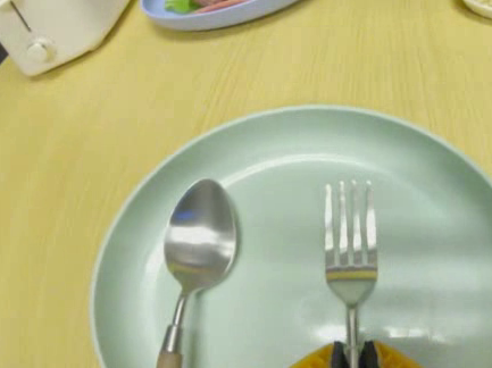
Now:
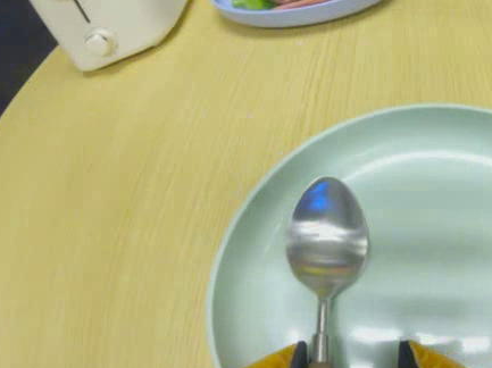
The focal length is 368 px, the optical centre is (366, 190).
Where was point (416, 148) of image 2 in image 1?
[294, 150]
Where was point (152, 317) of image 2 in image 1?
[68, 306]
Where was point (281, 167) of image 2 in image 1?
[159, 170]
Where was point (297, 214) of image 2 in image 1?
[174, 215]
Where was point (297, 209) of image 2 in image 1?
[175, 210]
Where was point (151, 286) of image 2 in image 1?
[67, 278]
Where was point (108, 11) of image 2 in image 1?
[47, 21]
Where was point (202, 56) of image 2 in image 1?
[130, 58]
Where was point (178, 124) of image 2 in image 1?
[99, 128]
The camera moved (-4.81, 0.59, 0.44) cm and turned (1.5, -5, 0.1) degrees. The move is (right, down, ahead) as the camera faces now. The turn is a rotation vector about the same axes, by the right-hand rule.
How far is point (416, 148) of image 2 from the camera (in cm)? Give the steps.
In image 1: (294, 150)
Lens distortion: too large to triangulate
Depth ≈ 19.2 cm
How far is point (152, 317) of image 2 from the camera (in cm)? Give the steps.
In image 1: (68, 306)
Lens distortion: too large to triangulate
Depth ≈ 15.5 cm
